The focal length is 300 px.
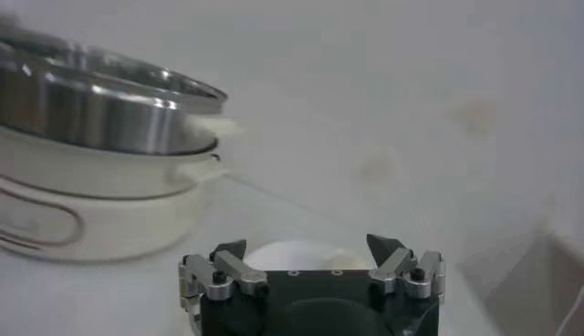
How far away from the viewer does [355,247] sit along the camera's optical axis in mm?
700

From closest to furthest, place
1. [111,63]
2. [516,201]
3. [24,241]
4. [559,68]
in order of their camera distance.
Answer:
[24,241] → [111,63] → [559,68] → [516,201]

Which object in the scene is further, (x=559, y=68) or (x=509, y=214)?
(x=509, y=214)

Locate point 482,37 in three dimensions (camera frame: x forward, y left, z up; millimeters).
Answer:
(563, -356, 257)

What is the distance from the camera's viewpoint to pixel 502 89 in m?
0.576

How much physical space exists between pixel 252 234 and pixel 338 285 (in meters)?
0.406

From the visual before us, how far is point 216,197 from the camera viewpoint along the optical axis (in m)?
0.600

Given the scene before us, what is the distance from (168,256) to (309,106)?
1.360ft

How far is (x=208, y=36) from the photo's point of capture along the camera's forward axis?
69.2cm

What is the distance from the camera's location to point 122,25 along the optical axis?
0.727 meters

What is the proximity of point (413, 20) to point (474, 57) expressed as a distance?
13.8 centimetres

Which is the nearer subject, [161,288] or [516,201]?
[161,288]

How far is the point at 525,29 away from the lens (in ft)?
1.796

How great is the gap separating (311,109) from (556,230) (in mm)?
565

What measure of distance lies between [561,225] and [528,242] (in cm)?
6.7

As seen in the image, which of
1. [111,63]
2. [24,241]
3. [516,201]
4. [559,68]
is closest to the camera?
[24,241]

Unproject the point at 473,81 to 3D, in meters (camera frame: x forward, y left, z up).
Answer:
(0.583, -0.350, 0.179)

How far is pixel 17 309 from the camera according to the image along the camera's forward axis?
0.860 feet

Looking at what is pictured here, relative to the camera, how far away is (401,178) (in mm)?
650

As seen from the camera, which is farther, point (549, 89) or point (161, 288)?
point (549, 89)

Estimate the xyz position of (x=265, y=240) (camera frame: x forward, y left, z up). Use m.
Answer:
(0.547, 0.053, -0.121)

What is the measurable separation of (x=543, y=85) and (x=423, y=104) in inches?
8.41

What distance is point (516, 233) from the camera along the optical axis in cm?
62.8
